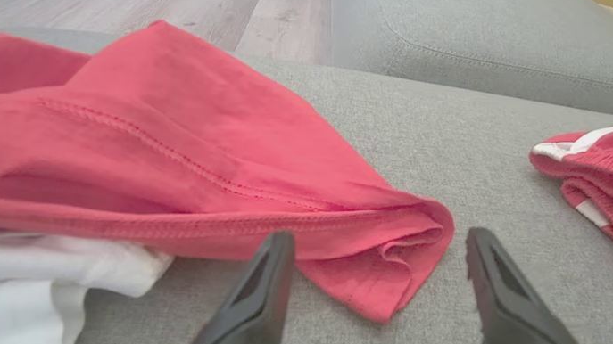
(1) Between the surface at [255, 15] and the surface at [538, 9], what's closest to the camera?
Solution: The nearer one is the surface at [538, 9].
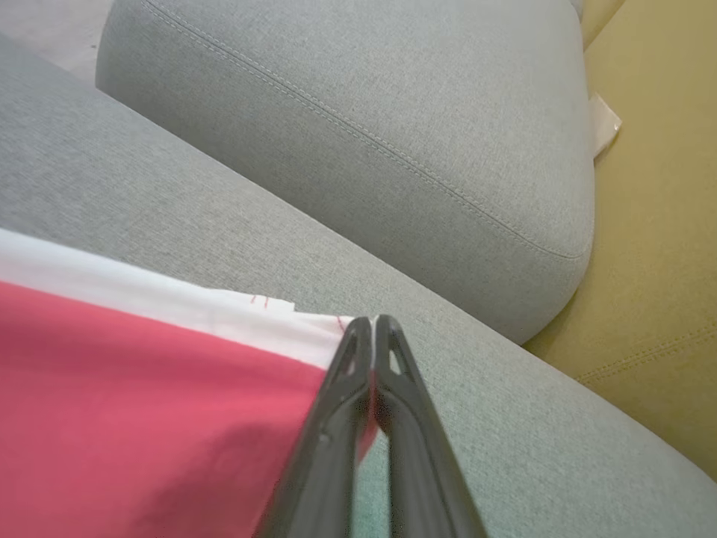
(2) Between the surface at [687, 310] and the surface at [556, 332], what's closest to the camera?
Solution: The nearer one is the surface at [687, 310].
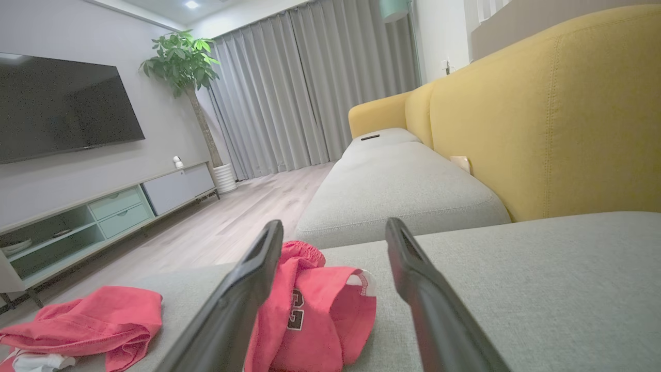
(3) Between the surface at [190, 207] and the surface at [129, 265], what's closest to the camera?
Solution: The nearer one is the surface at [129, 265].
